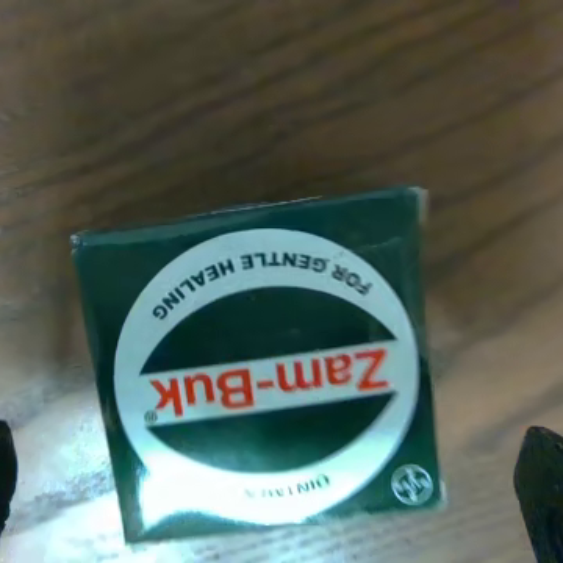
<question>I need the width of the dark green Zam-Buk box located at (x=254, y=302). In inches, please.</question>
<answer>I'd put it at 2.3 inches.</answer>
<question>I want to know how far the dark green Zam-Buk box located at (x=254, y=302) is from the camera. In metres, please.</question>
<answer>Approximately 0.089 metres.</answer>
